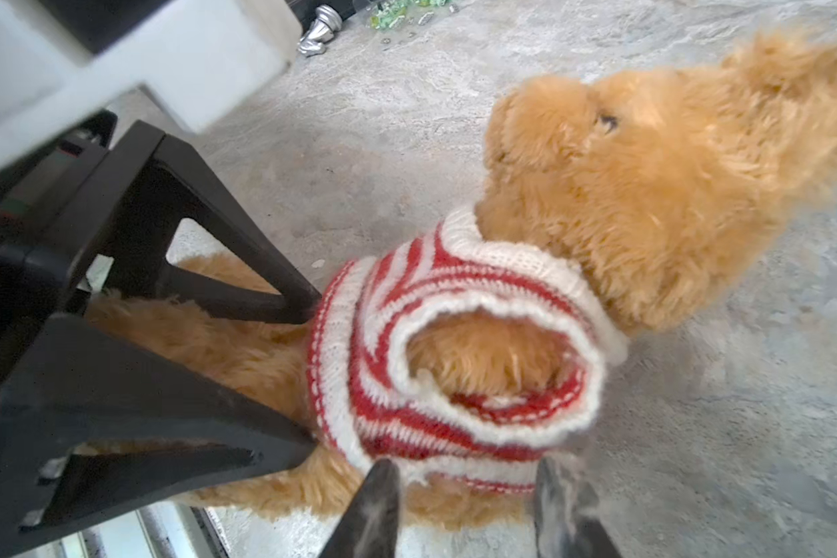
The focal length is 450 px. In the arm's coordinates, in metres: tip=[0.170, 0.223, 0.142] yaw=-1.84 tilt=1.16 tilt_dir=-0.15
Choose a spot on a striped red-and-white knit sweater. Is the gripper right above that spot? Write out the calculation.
Striped red-and-white knit sweater: pixel (386, 415)
Where the gripper would land: (535, 550)
Offset right in the picture ≈ -0.026 m
Offset up in the picture ≈ 0.023 m
Picture right, in the arm's axes = (cos(yaw), sin(yaw)) = (cos(-1.84), sin(-1.84)) = (-0.266, -0.964)
Picture up, in the arm's axes = (-sin(yaw), cos(yaw)) = (0.964, -0.266)
Move = offset right · picture right + offset up · picture up = -0.026 · (-0.266, -0.964) + 0.023 · (0.964, -0.266) = (0.029, 0.019) m
Goal = tip + move = (0.170, 0.223) + (0.029, 0.019) = (0.199, 0.242) m
Distance to move = √(0.029² + 0.019²) = 0.035 m
Lined up (within 0.02 m)? 0.035 ≥ 0.02, so no
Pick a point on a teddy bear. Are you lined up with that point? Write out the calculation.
Teddy bear: pixel (453, 356)
Where the gripper would land: (535, 550)
Offset right in the picture ≈ -0.005 m
Offset up in the picture ≈ 0.033 m
Picture right, in the arm's axes = (cos(yaw), sin(yaw)) = (cos(-1.84), sin(-1.84)) = (-0.266, -0.964)
Picture up, in the arm's axes = (-sin(yaw), cos(yaw)) = (0.964, -0.266)
Move = offset right · picture right + offset up · picture up = -0.005 · (-0.266, -0.964) + 0.033 · (0.964, -0.266) = (0.033, -0.004) m
Goal = tip + move = (0.170, 0.223) + (0.033, -0.004) = (0.203, 0.219) m
Distance to move = √(0.033² + (-0.004)²) = 0.033 m
Lined up (within 0.02 m)? 0.033 ≥ 0.02, so no
